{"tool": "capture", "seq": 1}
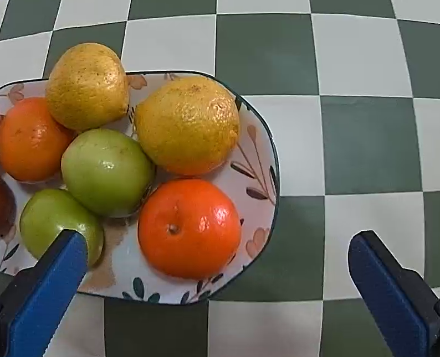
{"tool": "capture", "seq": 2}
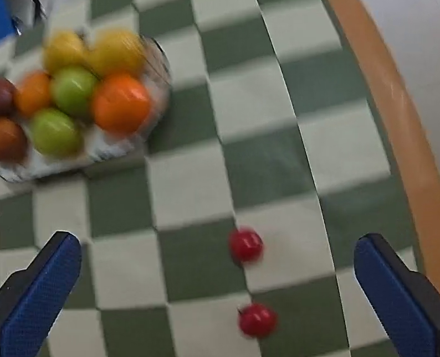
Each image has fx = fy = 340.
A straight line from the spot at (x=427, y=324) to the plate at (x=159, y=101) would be 31.8cm long.
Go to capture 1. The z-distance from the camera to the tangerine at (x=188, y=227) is 18.5cm.
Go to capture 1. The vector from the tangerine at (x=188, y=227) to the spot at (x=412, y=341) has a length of 13.3cm.
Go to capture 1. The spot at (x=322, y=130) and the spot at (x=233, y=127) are 8.2cm apart.
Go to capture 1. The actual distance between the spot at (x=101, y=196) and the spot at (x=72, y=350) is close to 14.6cm.
